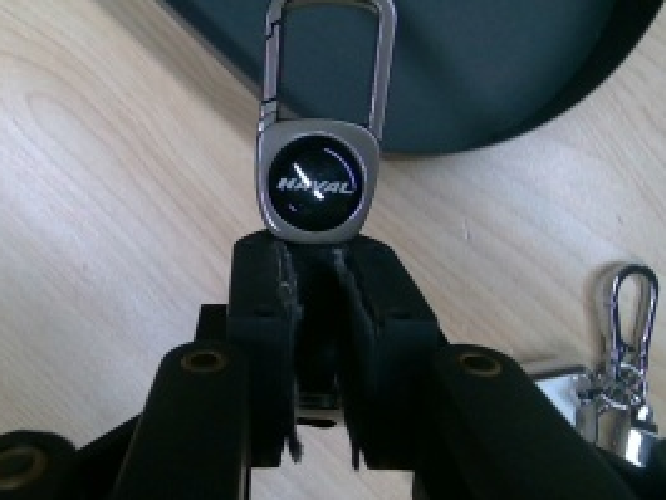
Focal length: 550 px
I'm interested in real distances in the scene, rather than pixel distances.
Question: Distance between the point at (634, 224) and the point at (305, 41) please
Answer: 0.139 metres

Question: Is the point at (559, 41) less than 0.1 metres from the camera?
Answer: no

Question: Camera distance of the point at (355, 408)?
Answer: 0.085 metres

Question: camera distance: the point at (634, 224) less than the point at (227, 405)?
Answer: no

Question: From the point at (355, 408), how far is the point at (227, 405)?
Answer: 0.027 metres

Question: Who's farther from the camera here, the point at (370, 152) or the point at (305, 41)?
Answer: the point at (305, 41)

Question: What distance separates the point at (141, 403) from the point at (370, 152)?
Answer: 0.156 metres

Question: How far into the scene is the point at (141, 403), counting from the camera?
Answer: 0.202 metres

